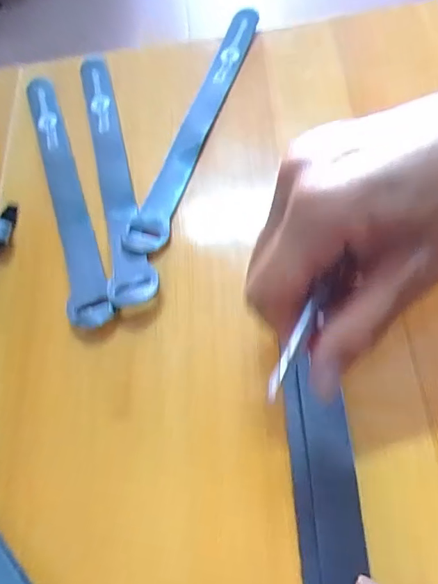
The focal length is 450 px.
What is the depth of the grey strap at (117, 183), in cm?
27.5
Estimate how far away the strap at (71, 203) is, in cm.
27.3
